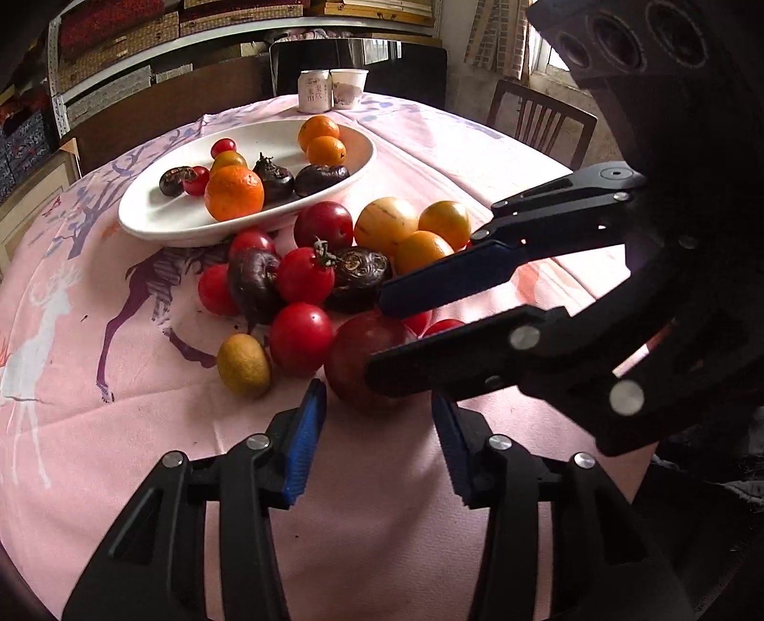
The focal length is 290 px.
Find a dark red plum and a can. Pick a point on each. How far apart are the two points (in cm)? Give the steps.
Dark red plum: at (353, 354), depth ≈ 10.9 cm
Can: at (313, 91), depth ≈ 41.9 cm
Difference across the image ≈ 44.0 cm
Depth difference = 41.9 - 10.9 = 31.0 cm
Total distance = √(difference across the image² + depth difference²) = √(44.0² + 31.0²) = 53.8 cm
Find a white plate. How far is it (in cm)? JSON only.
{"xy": [157, 220], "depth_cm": 20.1}
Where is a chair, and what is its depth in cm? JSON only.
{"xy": [539, 120], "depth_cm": 68.2}
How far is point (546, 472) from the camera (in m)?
0.064
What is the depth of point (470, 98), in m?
1.244
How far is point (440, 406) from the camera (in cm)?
9.9
